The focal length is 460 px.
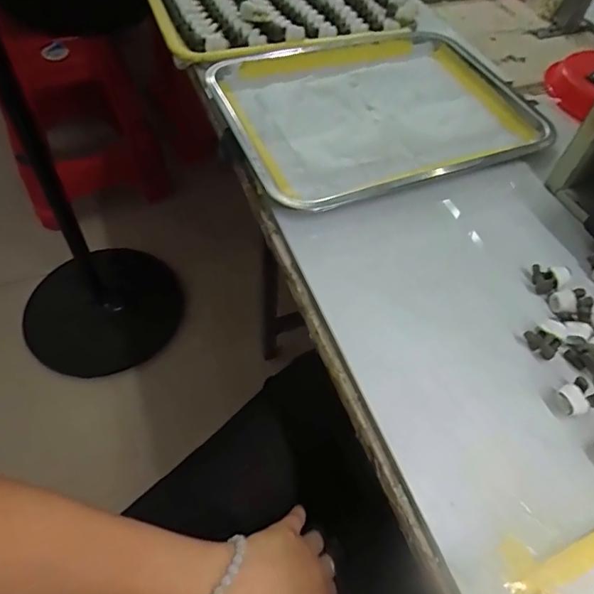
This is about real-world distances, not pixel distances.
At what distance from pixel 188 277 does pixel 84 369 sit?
370mm

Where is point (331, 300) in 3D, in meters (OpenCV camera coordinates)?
(0.028, 0.002, 0.378)

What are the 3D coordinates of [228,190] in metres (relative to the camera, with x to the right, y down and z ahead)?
(-0.262, -0.408, 1.767)

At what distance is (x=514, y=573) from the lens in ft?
0.913

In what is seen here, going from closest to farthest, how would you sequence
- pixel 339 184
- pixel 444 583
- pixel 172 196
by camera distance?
pixel 444 583
pixel 339 184
pixel 172 196

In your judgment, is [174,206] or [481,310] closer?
[481,310]

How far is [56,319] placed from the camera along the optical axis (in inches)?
50.26

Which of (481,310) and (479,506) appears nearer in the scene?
(479,506)

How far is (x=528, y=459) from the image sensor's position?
1.059 ft

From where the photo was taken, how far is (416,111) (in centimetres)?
53.0

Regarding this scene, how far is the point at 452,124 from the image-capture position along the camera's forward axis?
52.0cm

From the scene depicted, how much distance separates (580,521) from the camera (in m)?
0.297

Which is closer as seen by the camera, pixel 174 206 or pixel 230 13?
pixel 230 13

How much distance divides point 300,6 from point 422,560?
67.8cm

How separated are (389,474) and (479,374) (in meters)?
0.112

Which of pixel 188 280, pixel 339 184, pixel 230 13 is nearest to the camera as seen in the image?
pixel 339 184

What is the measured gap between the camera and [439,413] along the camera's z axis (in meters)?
0.343

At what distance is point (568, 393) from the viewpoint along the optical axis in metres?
0.333

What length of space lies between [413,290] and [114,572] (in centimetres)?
29.7

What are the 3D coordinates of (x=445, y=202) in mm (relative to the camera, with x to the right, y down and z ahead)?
(143, -91, 438)

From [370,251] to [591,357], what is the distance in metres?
0.192

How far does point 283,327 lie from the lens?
3.829 feet

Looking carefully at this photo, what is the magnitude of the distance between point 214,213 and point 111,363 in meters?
0.771
